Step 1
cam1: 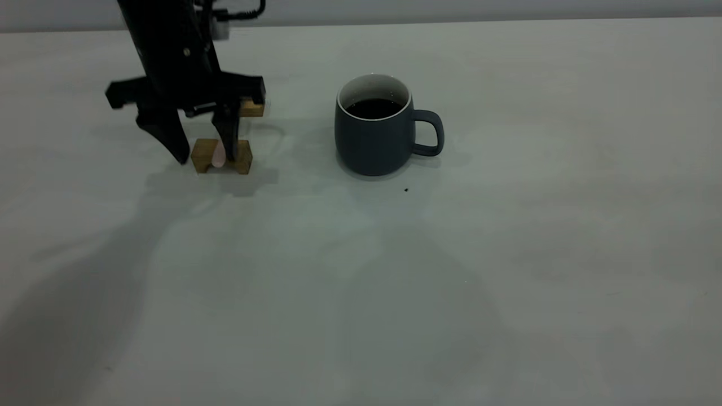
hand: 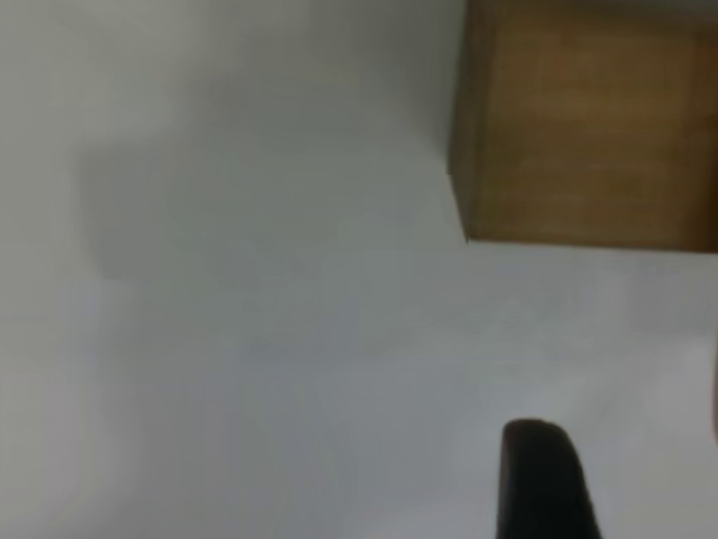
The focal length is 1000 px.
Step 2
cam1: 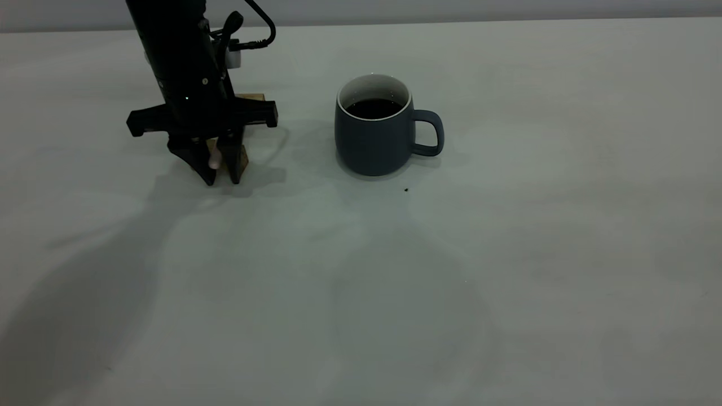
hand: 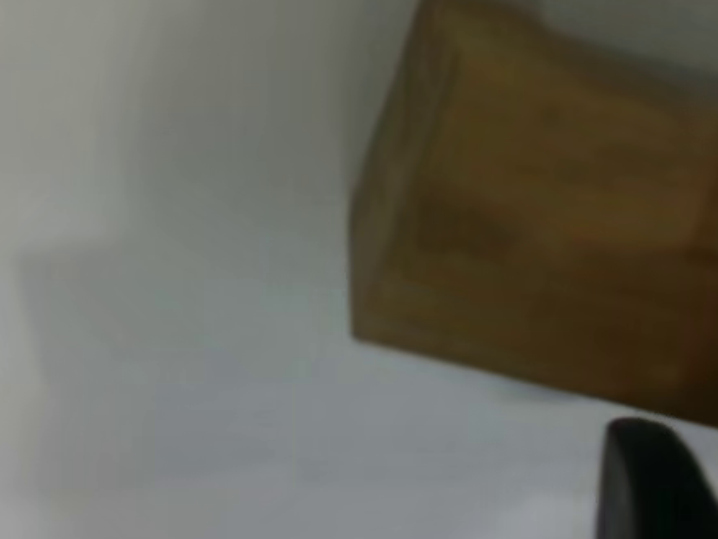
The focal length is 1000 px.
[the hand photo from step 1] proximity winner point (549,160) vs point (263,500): point (549,160)
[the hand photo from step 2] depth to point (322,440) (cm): 16.0
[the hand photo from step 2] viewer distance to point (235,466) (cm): 16.1
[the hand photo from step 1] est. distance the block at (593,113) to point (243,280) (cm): 7.6
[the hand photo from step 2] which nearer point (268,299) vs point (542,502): point (268,299)
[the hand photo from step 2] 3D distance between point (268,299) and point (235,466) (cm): 3.1
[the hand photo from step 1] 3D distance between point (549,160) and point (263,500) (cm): 10.3
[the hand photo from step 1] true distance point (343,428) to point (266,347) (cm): 2.4
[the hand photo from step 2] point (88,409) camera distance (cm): 15.5
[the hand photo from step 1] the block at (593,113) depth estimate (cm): 13.3
